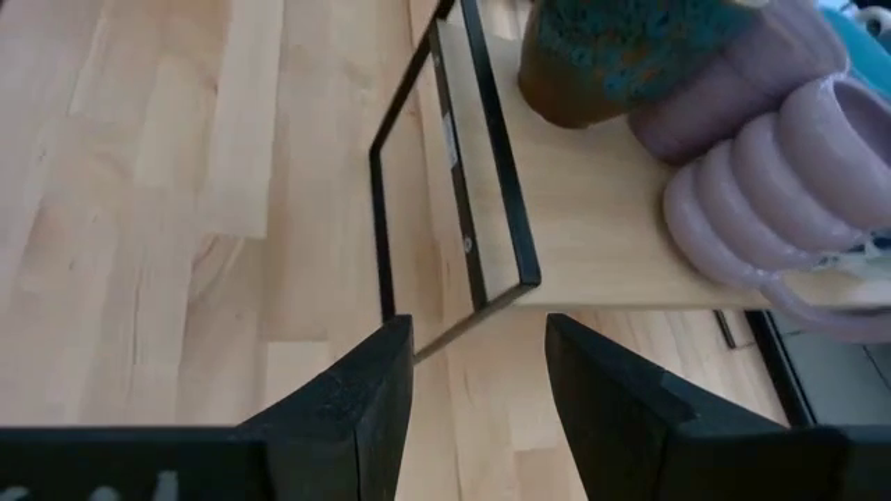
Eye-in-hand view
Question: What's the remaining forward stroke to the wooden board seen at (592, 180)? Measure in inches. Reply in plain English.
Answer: The approach depth from the fingertips to the wooden board seen at (592, 180) is about 7.8 inches.

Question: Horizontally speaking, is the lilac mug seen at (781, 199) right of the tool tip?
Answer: yes

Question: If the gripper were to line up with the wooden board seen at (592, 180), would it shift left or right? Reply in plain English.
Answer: Relative to the end effector, the wooden board seen at (592, 180) falls on the right.

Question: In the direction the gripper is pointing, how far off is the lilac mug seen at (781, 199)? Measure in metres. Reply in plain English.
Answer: The fingertips would come level with the lilac mug seen at (781, 199) after a forward move of 0.127 metres.

